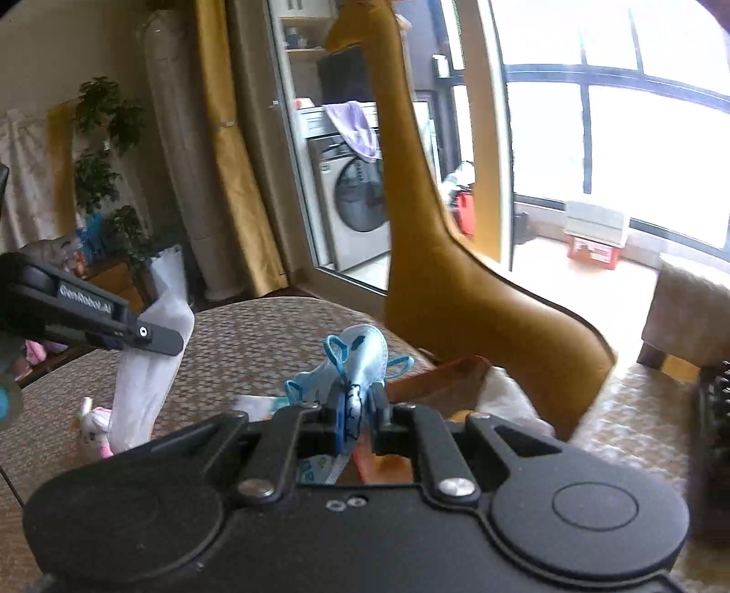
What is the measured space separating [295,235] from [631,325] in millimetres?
1765

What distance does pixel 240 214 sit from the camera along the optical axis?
5.242 feet

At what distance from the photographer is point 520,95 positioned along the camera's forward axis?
1782 millimetres

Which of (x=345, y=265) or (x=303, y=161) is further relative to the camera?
(x=345, y=265)

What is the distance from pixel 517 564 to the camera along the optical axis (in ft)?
0.12

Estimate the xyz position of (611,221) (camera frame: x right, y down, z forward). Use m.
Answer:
(1.464, -0.521, 1.520)

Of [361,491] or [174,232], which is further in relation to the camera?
[174,232]

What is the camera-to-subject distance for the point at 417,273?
32.03 inches

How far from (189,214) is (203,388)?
1.50 meters

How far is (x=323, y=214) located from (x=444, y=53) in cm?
172.7

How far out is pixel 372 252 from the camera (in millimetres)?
2129

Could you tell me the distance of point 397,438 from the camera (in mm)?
92

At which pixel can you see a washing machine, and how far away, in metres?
[351,205], 1.916 metres

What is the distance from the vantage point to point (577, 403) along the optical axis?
1.705 feet

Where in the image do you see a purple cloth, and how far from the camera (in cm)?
(356, 128), 174.6 cm

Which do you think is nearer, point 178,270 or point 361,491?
point 361,491

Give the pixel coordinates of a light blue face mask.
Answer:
[361,356]

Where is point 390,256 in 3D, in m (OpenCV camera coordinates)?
(0.084, -0.145, 0.887)

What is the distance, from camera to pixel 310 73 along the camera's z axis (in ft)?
6.79

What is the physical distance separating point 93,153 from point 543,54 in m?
2.80
